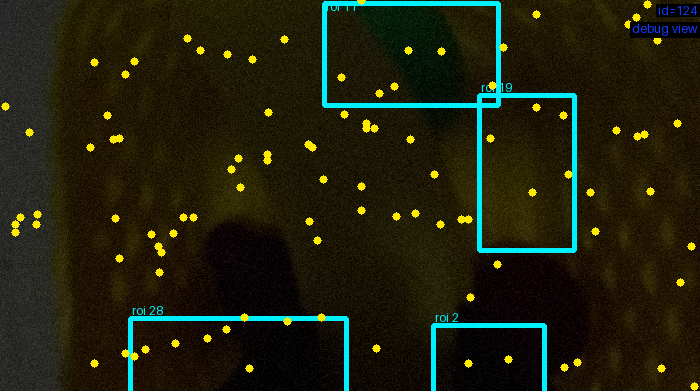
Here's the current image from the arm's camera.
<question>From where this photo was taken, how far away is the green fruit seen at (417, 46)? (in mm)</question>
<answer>I'd say 231 mm.</answer>
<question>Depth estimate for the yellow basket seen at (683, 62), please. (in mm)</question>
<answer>Looks like 199 mm.</answer>
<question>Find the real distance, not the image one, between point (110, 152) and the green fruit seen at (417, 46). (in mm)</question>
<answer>About 96 mm.</answer>
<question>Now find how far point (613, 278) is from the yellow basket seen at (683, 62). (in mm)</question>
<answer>83 mm or so.</answer>
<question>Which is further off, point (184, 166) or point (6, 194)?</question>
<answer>Looks like point (6, 194).</answer>
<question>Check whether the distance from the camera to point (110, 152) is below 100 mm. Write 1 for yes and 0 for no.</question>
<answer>0</answer>
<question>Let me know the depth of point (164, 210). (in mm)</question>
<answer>228 mm.</answer>
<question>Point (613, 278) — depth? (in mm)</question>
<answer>Looks like 251 mm.</answer>
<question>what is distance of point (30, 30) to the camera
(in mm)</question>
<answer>Approximately 286 mm.</answer>
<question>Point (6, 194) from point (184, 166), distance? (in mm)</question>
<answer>91 mm or so.</answer>
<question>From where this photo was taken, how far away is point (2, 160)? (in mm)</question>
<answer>About 281 mm.</answer>
